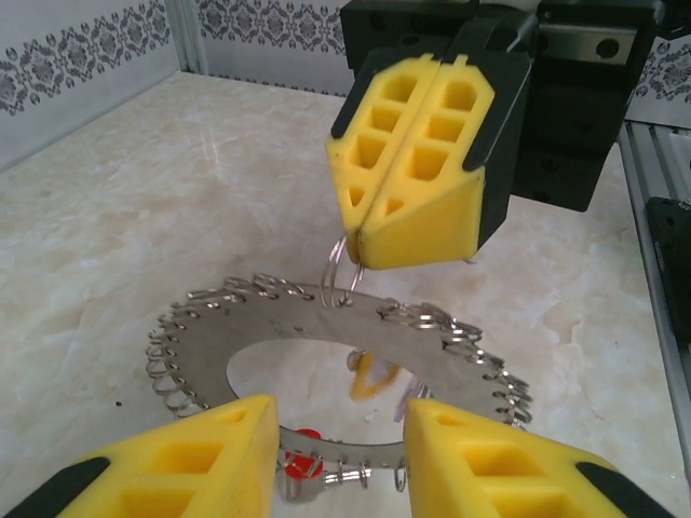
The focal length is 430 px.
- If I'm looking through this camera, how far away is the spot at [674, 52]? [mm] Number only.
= 545
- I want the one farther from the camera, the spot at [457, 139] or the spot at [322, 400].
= spot at [322, 400]
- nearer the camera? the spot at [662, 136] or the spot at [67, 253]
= spot at [67, 253]
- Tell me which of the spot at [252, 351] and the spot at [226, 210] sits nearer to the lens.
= spot at [252, 351]
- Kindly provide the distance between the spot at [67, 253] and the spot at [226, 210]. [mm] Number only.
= 156
